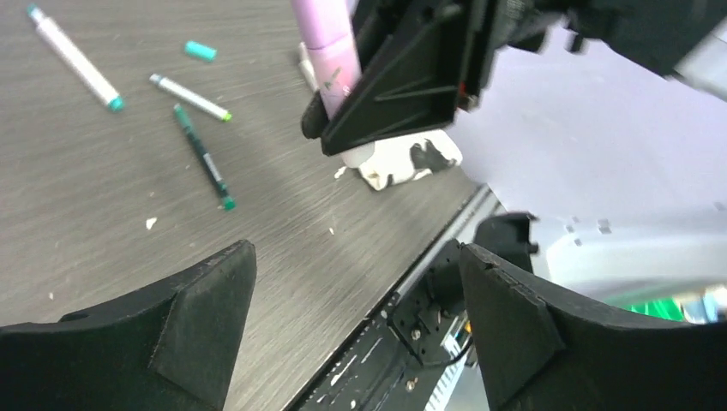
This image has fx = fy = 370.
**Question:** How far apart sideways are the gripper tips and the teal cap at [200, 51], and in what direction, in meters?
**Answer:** Left 0.180 m

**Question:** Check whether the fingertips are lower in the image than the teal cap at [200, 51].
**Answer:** Yes

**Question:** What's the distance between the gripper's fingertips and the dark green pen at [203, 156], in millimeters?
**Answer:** ~267 mm

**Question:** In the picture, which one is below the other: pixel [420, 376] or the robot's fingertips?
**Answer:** Pixel [420, 376]

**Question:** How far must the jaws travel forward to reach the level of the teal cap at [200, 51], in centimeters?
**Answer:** ~31.6 cm

